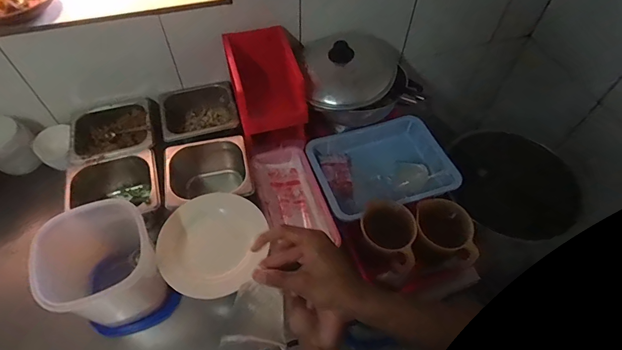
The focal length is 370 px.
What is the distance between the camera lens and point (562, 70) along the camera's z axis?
993 millimetres

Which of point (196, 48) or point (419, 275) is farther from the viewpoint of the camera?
point (196, 48)

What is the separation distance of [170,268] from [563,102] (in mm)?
1115

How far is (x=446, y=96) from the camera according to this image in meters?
1.268

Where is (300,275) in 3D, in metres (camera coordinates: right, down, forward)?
(-0.012, 0.117, 0.436)

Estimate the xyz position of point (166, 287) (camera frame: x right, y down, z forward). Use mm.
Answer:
(-247, 192, 639)

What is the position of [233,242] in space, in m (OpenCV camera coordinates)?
(-0.138, 0.119, 0.665)

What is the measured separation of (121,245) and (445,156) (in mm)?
688

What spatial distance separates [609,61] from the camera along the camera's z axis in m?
0.915

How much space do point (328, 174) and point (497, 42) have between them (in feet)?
2.101

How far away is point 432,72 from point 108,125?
964 mm

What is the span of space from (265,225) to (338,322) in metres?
0.250

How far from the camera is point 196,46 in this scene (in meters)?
0.852

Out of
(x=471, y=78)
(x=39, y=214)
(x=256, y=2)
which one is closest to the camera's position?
(x=256, y=2)

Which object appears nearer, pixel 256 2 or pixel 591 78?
pixel 256 2

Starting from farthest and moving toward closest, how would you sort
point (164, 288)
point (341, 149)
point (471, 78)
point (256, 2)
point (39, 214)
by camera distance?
point (471, 78)
point (39, 214)
point (341, 149)
point (256, 2)
point (164, 288)

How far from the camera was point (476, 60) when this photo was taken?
113.1 cm

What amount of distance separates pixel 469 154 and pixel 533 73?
27.9 centimetres

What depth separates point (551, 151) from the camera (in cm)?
102.4

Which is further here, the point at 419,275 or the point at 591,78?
the point at 591,78

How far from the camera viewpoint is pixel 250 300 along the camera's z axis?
1.546ft

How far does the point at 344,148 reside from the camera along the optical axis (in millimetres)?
911

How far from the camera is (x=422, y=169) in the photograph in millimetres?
870
